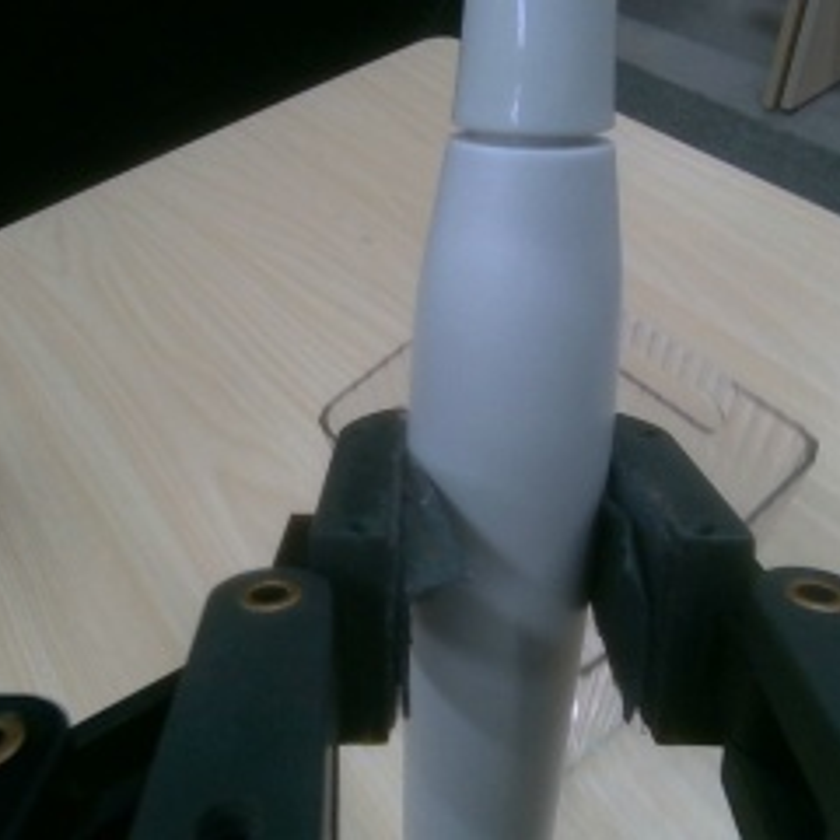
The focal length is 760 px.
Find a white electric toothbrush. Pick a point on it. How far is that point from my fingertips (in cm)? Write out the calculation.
Where the fingertips would meet: at (485, 478), depth ≈ 11.2 cm
White electric toothbrush: at (519, 400), depth ≈ 8.1 cm
Forward = object depth - fingertip depth = 8.1 - 11.2 = -3.1 cm
Right of the fingertips ≈ 0.1 cm
Down from the fingertips ≈ -1.1 cm
Straight-line distance = √(forward² + right² + down²) = √((-3.1)² + 0.1² + (-1.1)²) = 3.3 cm
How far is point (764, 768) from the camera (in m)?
0.07
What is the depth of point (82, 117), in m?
0.57
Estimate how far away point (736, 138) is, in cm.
146.4
